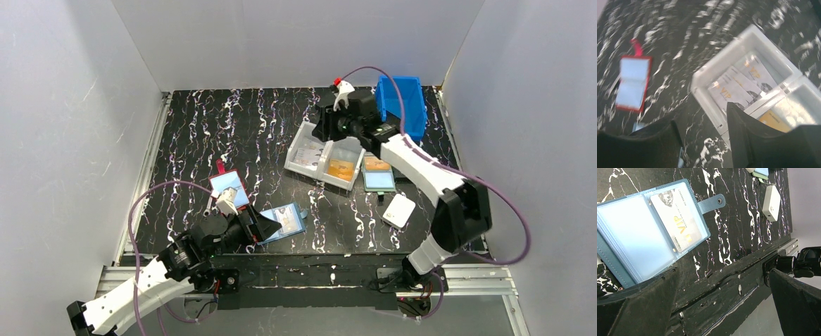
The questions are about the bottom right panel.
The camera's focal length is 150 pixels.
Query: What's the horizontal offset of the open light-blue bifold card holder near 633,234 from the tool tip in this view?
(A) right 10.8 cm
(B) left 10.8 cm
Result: B
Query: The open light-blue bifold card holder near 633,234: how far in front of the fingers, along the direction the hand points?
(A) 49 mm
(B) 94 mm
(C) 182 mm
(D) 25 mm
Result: A
